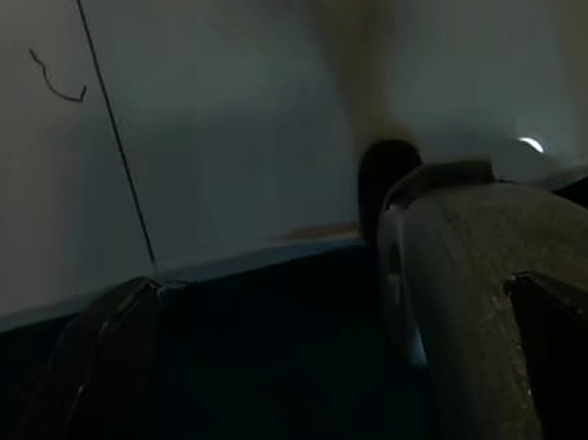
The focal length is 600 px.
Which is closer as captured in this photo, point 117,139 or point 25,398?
point 25,398

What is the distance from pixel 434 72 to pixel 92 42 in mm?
357

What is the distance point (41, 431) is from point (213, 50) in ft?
1.915

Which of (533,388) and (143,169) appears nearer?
(533,388)

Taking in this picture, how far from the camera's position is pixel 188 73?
620 millimetres

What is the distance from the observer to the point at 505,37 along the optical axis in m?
0.605

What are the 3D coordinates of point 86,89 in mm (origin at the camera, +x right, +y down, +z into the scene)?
(-220, -139, 630)

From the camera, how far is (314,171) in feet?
2.075

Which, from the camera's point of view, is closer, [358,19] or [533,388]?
[533,388]

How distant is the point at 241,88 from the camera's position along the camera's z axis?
62.0 cm

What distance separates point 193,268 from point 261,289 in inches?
3.11

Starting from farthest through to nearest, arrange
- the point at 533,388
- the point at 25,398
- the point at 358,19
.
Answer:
1. the point at 358,19
2. the point at 533,388
3. the point at 25,398

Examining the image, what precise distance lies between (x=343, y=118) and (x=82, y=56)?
28.3 cm

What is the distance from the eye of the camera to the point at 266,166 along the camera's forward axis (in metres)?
0.634

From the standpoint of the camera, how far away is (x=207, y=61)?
0.617 meters

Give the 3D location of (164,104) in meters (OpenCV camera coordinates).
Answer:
(-0.137, -0.123, 0.628)

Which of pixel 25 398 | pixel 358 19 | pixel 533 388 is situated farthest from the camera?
pixel 358 19

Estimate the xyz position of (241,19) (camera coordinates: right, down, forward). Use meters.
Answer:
(-0.054, -0.206, 0.607)

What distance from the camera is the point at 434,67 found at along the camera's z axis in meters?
0.610

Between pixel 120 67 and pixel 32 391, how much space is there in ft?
1.961

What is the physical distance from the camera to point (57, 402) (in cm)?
7.2

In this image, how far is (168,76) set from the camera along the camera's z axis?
622 mm

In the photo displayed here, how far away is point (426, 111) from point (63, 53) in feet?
1.270
